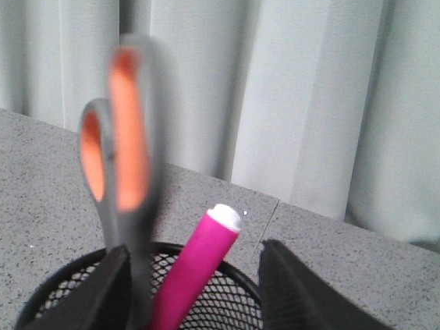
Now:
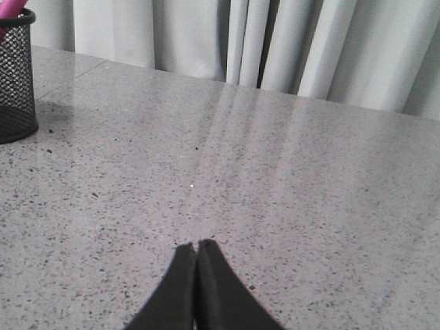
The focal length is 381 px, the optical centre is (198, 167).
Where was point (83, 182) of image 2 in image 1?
out of view
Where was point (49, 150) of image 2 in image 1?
out of view
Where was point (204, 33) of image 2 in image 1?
[432, 182]
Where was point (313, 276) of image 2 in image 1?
out of view
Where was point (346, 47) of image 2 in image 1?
out of view
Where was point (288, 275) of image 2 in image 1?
out of view
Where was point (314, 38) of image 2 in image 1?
out of view
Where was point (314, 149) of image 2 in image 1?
out of view
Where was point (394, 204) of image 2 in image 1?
out of view
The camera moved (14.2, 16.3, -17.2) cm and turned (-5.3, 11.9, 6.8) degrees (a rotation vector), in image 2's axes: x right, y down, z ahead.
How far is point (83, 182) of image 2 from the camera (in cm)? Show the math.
Same point in image 1: out of view, so can't triangulate
Depth ≈ 28.5 cm
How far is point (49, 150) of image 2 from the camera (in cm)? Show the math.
Same point in image 1: out of view, so can't triangulate
Depth ≈ 32.0 cm
